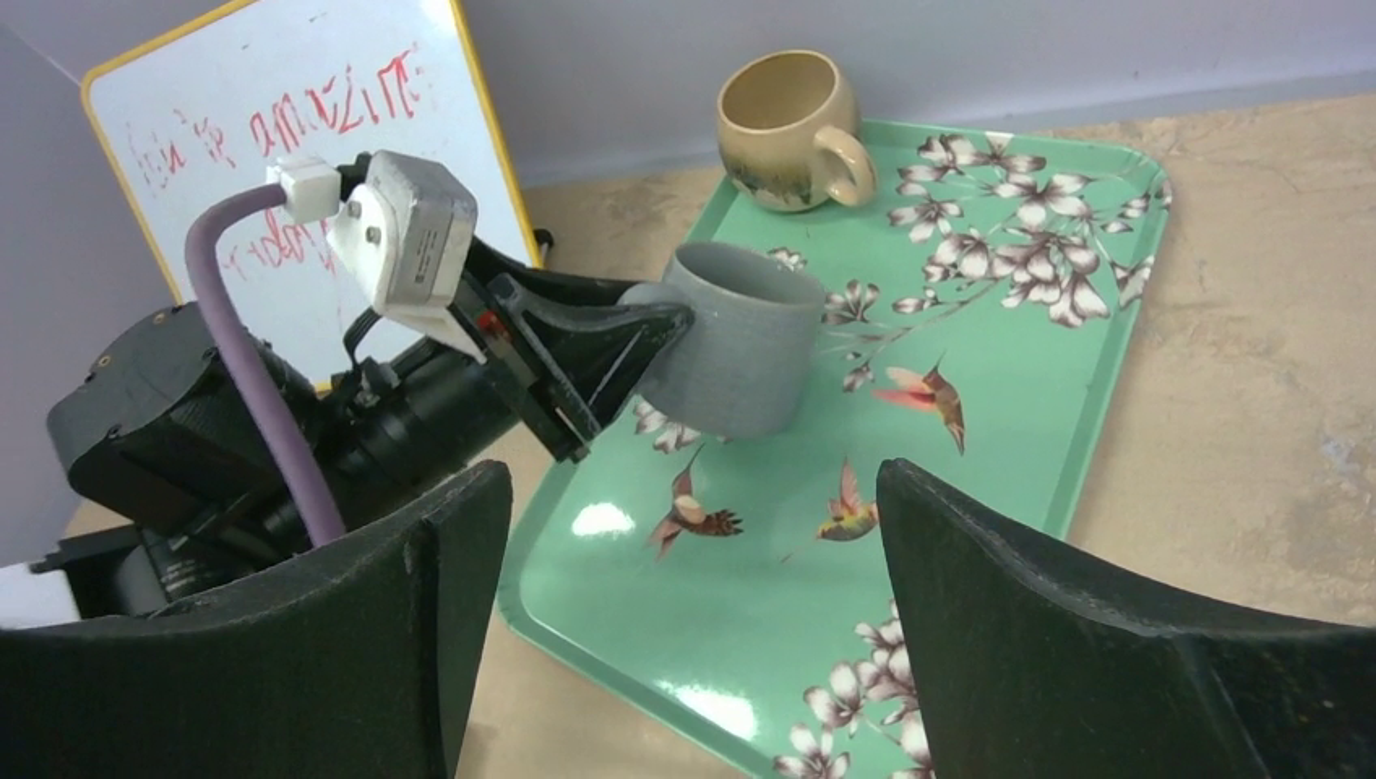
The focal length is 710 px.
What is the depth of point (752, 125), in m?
0.513
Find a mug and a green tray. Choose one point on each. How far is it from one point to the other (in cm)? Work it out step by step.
Mug: at (795, 158), depth ≈ 47.0 cm
Green tray: at (747, 641), depth ≈ 39.8 cm
Difference in the image plane ≈ 30.0 cm
Depth difference = 47.0 − 39.8 = 7.2 cm
Distance = √(difference in the image plane² + depth difference²) = √(30.0² + 7.2²) = 30.9 cm
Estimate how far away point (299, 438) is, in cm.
21.8
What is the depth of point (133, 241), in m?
0.717
